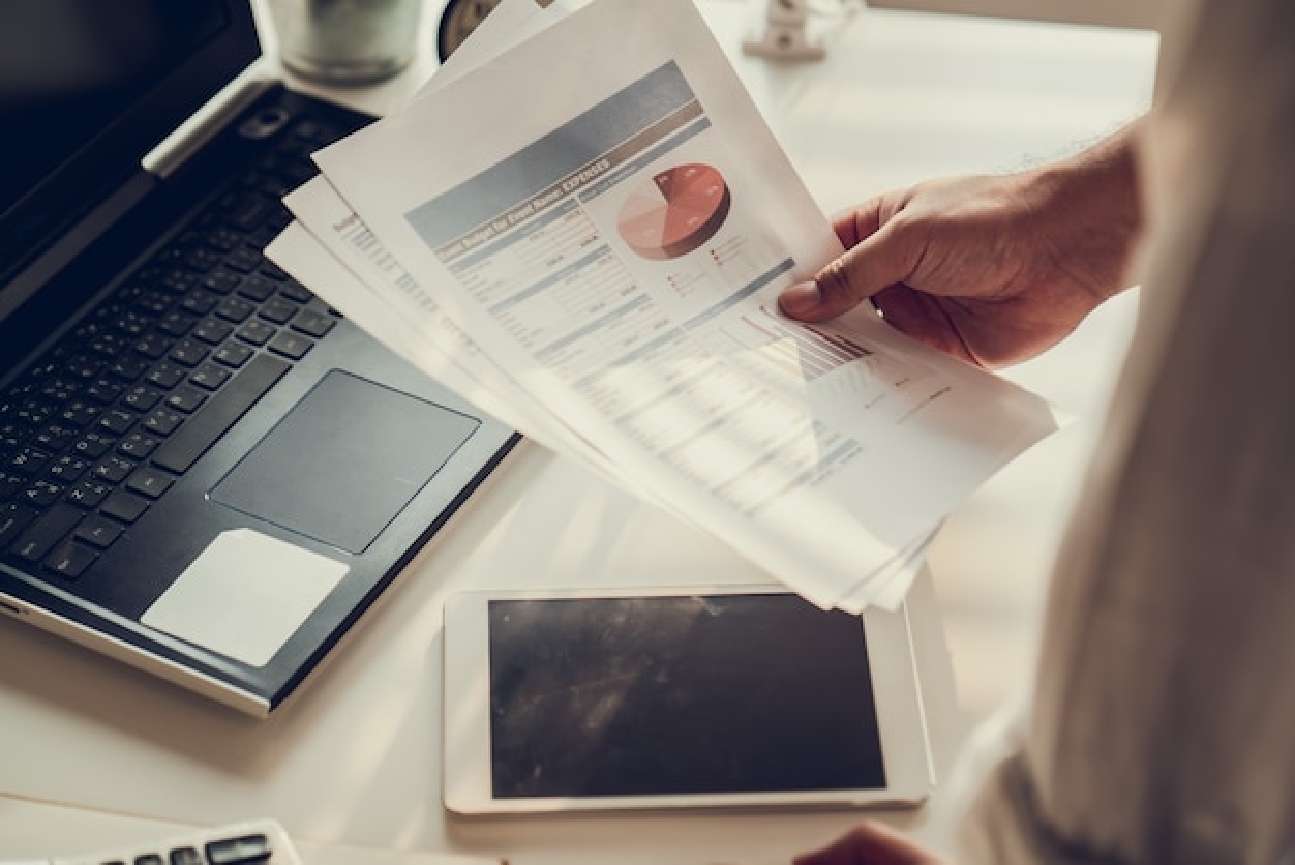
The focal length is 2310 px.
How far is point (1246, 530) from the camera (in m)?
0.690
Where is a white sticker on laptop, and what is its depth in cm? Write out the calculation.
Location: (245, 594)
Edge pixels: (145, 623), (346, 565)
Size in the image = √((346 - 145)² + (623 - 565)²) = 209 px
Real size ≈ 8.9 cm
Depth = focal length × real size / size in the image = 2310 × 8.9 / 209 = 98.4 cm
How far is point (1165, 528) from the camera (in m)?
0.702
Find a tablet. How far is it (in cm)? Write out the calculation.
Location: (679, 702)
Edge pixels: (447, 698), (919, 710)
Size in the image = √((919 - 447)² + (710 - 698)²) = 472 px
Real size ≈ 19.6 cm
Depth = focal length × real size / size in the image = 2310 × 19.6 / 472 = 95.9 cm
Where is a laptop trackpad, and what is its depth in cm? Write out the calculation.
Location: (344, 460)
Edge pixels: (222, 503), (474, 419)
Size in the image = √((474 - 222)² + (503 - 419)²) = 266 px
Real size ≈ 12.0 cm
Depth = focal length × real size / size in the image = 2310 × 12.0 / 266 = 104.2 cm
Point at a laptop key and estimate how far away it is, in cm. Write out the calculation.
Location: (220, 414)
Edge pixels: (162, 466), (278, 359)
Size in the image = √((278 - 162)² + (466 - 359)²) = 158 px
Real size ≈ 7.2 cm
Depth = focal length × real size / size in the image = 2310 × 7.2 / 158 = 105.3 cm
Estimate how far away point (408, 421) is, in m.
1.057
